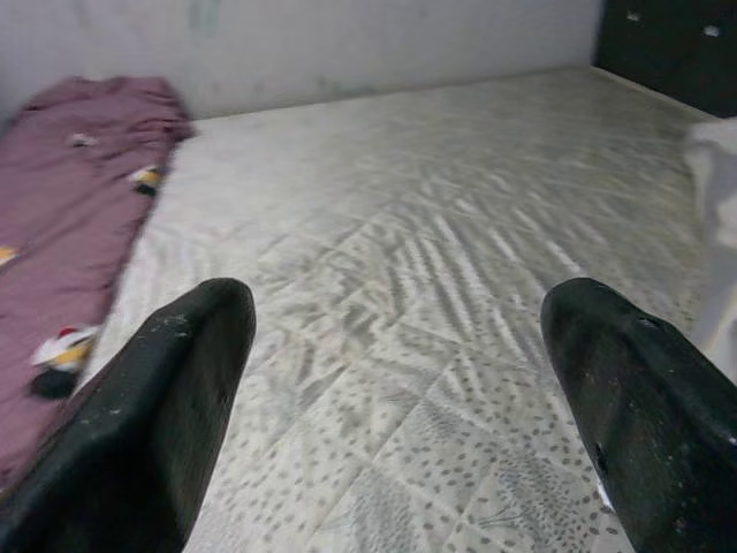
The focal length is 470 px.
Could you estimate how far pixel (129, 315) is from the camera? Reply in plain English.
The distance between the camera and pixel (129, 315) comes out to 663 mm.
From pixel (317, 537), how far is pixel (501, 262)? Reply in plain English.
Going straight from pixel (317, 537) to pixel (501, 262) covers 440 mm.
What depth would a depth sensor at the camera report for pixel (646, 303)? Reply in plain English.
From the lens, pixel (646, 303) is about 589 mm away.
depth of pixel (120, 110)
Reply in plain English.
The depth of pixel (120, 110) is 1146 mm.
